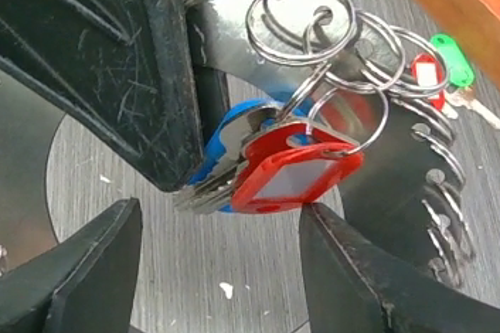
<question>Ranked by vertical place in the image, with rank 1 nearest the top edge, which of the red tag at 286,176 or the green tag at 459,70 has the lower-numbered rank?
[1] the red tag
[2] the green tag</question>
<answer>2</answer>
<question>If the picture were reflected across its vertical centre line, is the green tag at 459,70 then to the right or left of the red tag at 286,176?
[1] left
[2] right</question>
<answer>1</answer>
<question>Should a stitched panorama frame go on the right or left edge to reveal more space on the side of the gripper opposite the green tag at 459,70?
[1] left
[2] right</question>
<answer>1</answer>
